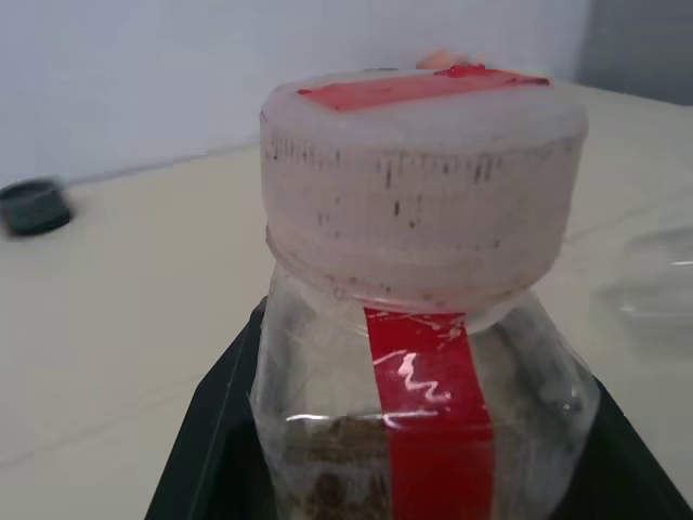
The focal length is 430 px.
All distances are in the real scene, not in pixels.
Prompt: How long would a straight line from the point at (x=236, y=365) to the point at (x=604, y=297) be?
Response: roughly 25.9 centimeters

Prompt: Quick one: depth of the point at (x=230, y=401)?
Response: roughly 6.4 centimeters

Prompt: How far is the point at (x=251, y=446) from me, looking through this camera?
Response: roughly 6.0 centimeters

Prompt: depth check: the point at (x=446, y=54) vs the point at (x=236, y=365), which is farther
Response: the point at (x=446, y=54)

Prompt: Where along the depth axis is the point at (x=233, y=360), counting from the camera?
Response: roughly 7.1 centimeters

